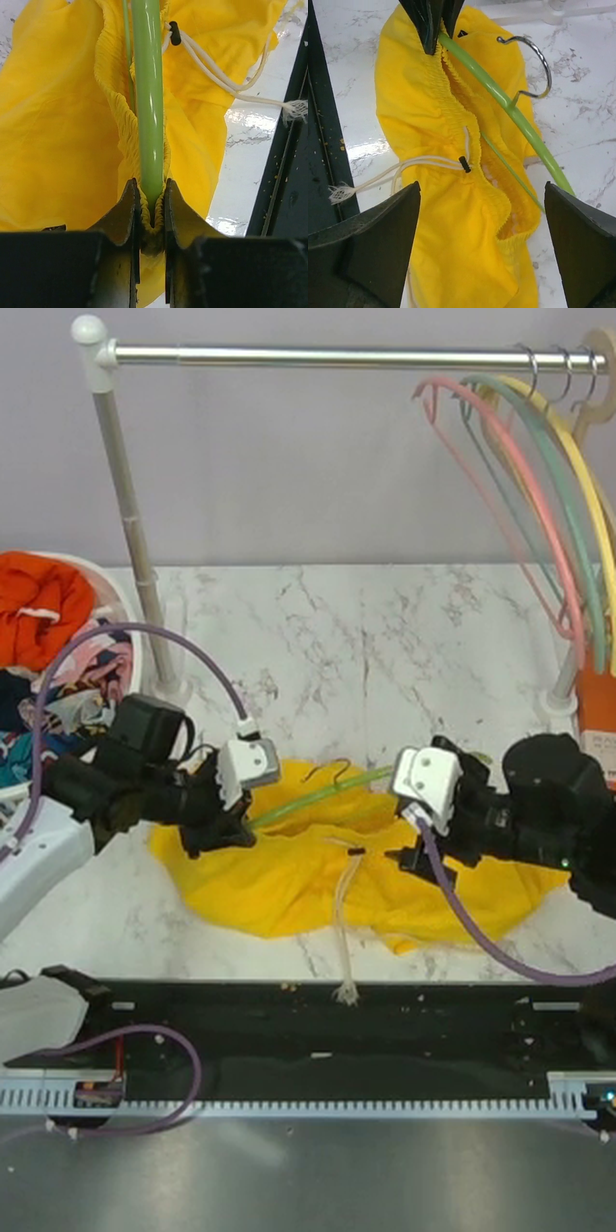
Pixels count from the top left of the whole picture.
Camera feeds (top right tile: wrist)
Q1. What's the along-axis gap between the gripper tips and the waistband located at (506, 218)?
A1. ~2.9 inches

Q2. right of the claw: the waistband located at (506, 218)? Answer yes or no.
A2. Yes

